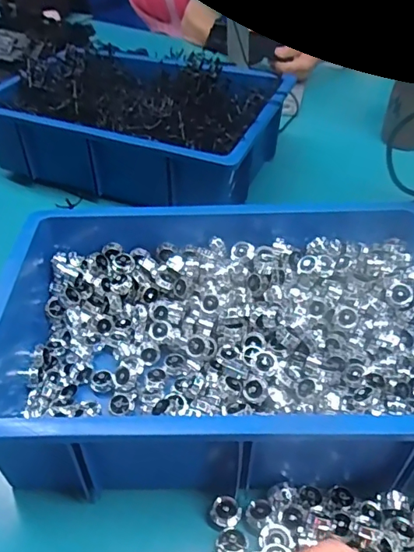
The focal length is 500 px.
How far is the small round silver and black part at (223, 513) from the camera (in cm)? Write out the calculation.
Endpoints: (224, 496), (224, 529)
Actual size ≈ 2.7 cm
Apparent size = 529 - 496 = 33 px
Distance = focal length × actual size / apparent size = 500 × 2.7 / 33 = 40.9 cm
